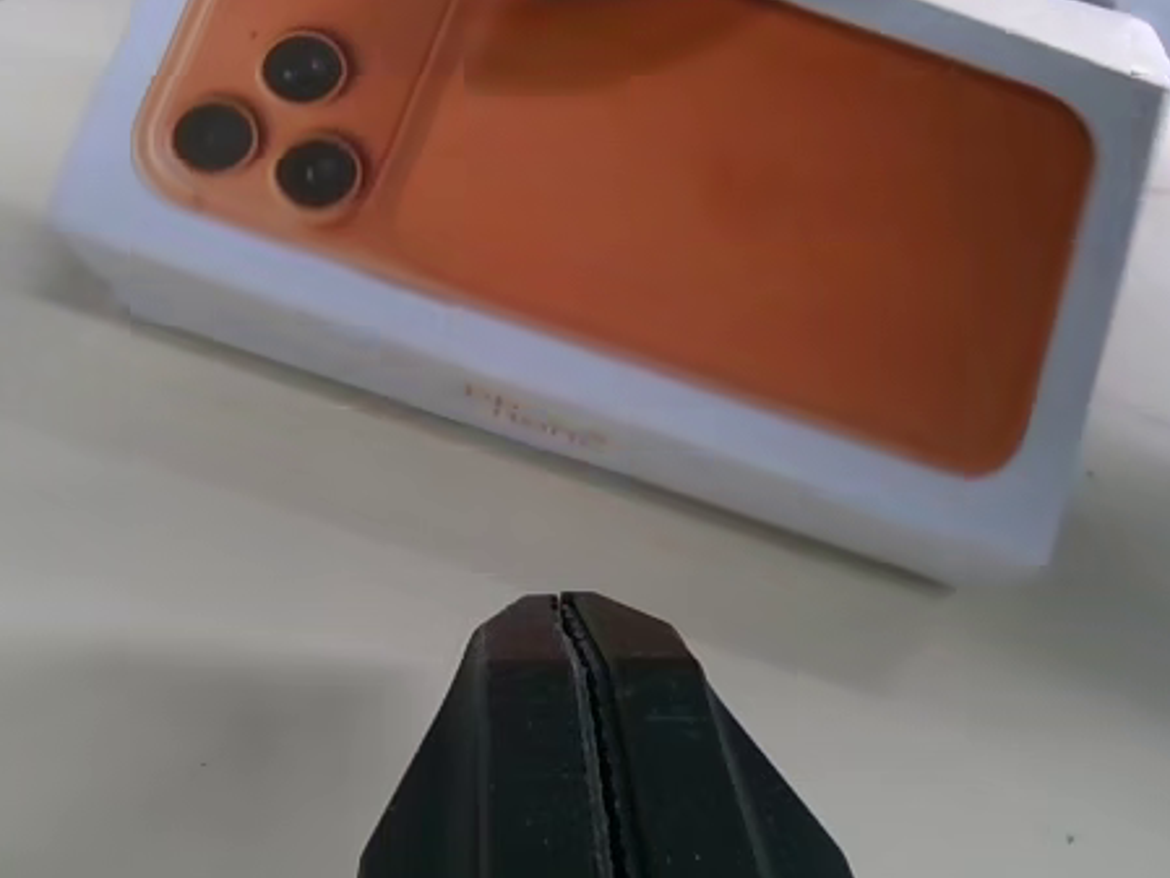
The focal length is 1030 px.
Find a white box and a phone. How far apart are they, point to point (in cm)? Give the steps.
White box: pixel (251, 293), depth ≈ 17.2 cm
Phone: pixel (756, 196), depth ≈ 17.6 cm
Offset across the image ≈ 8.8 cm
Depth offset = 17.6 − 17.2 = 0.4 cm
Total distance = √(offset across the image² + depth offset²) = √(8.8² + 0.4²) = 8.8 cm
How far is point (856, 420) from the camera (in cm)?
17.2
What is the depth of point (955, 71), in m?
0.18
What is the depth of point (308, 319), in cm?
17.4
